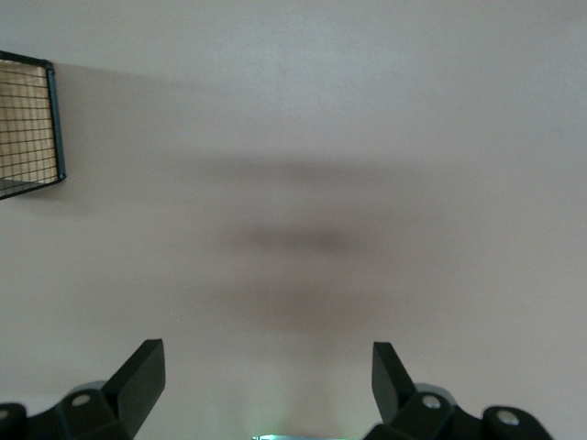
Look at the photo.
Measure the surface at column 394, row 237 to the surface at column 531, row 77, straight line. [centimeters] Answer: 27.2 centimeters
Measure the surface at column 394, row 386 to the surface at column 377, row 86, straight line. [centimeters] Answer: 41.8 centimeters
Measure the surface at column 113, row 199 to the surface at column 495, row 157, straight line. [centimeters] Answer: 54.2 centimeters
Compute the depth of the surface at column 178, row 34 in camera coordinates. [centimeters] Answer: 44.2 centimeters
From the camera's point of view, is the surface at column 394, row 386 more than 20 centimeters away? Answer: nope
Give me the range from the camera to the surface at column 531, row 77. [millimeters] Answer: 453 millimeters
